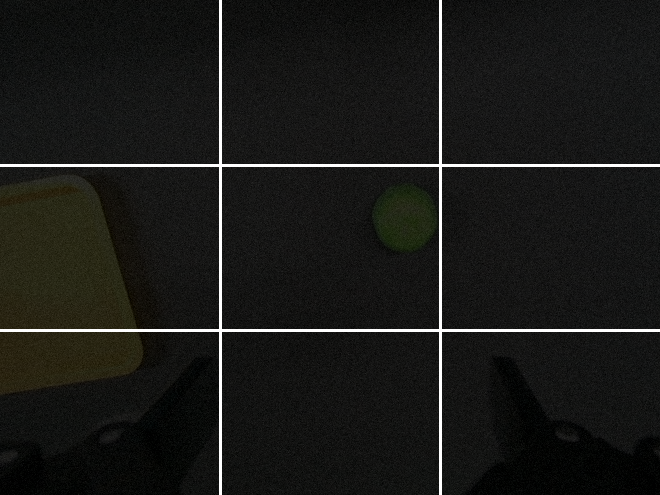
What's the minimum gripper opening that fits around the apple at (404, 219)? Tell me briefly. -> The apple at (404, 219) is roughly 2.9 in across.
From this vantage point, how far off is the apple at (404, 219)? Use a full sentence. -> Relative to the camera, the apple at (404, 219) sits at a depth of 20.0 in.
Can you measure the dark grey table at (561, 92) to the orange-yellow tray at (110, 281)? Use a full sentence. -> The 3D distance between the dark grey table at (561, 92) and the orange-yellow tray at (110, 281) comes to 24.3 in.
